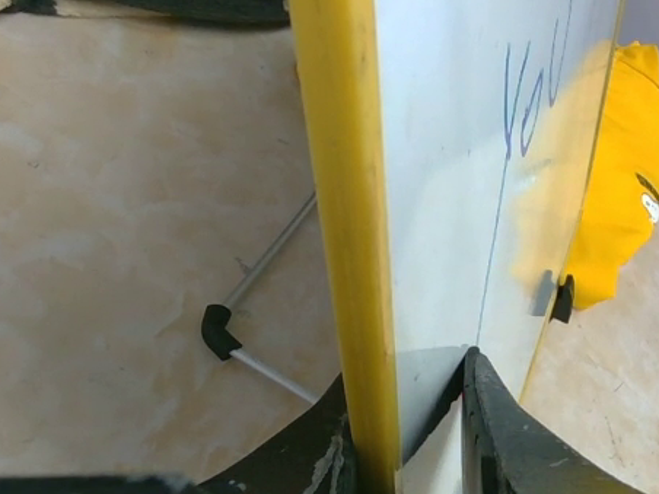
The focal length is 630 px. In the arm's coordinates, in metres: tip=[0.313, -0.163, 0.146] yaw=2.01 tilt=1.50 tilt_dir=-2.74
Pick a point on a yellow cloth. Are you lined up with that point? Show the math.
Yellow cloth: pixel (632, 163)
Spot straight below the gripper: (417, 370)
Gap right in the image: about 0.246 m
Gap up in the image: about 0.295 m
Image right, in the arm's axes = (cos(yaw), sin(yaw)) = (cos(2.01), sin(2.01)) = (-0.425, 0.905)
Image up, in the arm's axes = (-sin(yaw), cos(yaw)) = (-0.905, -0.425)
Move = gap right * image right + gap up * image up = 0.246 * (-0.425, 0.905) + 0.295 * (-0.905, -0.425) = (-0.372, 0.097) m
New position = tip + move = (0.313, -0.163) + (-0.372, 0.097) = (-0.059, -0.066) m
Length of the move = sqrt((-0.372)^2 + 0.097^2) = 0.384 m
Lined up (within 0.02 m)? 0.384 >= 0.02, so no
